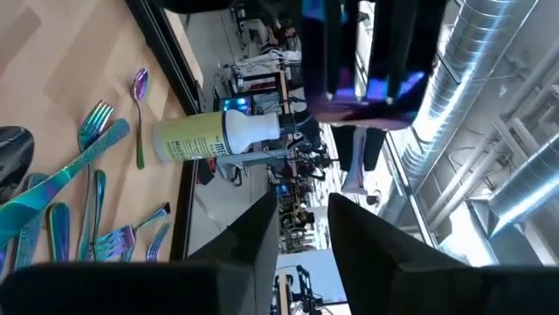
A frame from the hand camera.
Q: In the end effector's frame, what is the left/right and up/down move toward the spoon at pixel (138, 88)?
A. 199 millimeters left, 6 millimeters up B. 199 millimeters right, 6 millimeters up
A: A
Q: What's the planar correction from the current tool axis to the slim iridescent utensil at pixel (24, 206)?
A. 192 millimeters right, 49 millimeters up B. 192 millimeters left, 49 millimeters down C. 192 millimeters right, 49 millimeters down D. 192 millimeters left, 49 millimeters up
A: B
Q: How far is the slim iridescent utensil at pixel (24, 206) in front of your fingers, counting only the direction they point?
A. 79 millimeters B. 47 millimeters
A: A
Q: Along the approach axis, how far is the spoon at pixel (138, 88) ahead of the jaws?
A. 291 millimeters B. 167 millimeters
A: A
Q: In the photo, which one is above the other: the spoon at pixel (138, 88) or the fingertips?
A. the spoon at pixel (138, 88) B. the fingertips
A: A
